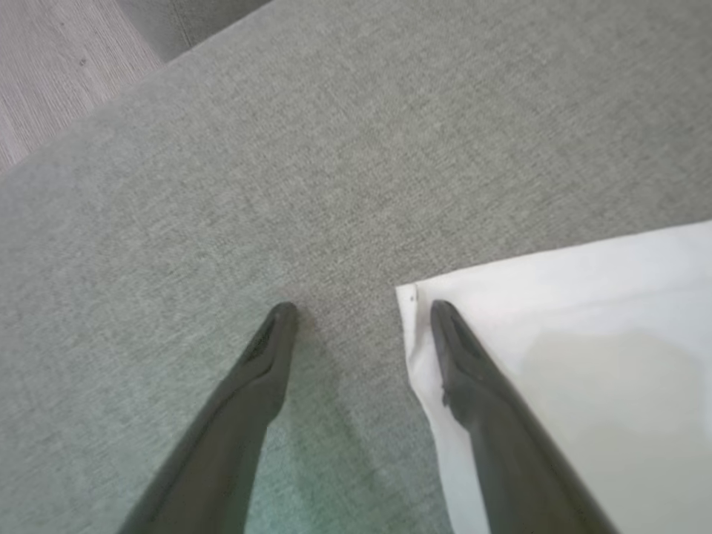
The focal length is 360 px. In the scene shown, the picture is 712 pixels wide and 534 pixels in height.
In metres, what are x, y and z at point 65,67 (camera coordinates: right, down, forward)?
(-0.426, -0.293, 0.528)

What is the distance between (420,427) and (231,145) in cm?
10.8

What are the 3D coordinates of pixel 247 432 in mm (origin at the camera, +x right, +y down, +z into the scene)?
(-22, 33, 71)

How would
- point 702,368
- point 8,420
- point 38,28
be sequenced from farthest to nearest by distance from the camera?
1. point 38,28
2. point 8,420
3. point 702,368

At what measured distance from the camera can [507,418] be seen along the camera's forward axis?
66 mm

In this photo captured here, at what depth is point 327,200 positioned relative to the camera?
0.375 feet

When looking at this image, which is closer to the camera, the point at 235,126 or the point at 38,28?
the point at 235,126

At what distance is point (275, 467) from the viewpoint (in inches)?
4.14

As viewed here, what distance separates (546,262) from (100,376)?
0.143 m

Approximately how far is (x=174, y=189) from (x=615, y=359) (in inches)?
5.68

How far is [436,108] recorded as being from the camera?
0.381ft

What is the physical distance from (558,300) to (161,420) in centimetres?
12.5

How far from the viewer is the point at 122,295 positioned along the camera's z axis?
0.381 ft

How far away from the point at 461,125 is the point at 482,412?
3.38 inches

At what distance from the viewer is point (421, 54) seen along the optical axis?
12.0cm

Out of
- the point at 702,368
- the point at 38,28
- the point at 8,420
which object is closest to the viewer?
the point at 702,368

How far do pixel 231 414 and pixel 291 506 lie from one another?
0.181ft

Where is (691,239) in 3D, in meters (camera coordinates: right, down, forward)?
(0.099, -0.008, 0.102)

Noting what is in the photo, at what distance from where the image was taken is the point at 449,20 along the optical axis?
0.401 feet

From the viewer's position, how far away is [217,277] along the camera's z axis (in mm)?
114

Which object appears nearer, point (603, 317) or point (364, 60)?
point (603, 317)

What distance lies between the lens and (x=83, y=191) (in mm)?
126

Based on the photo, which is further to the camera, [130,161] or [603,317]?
[130,161]
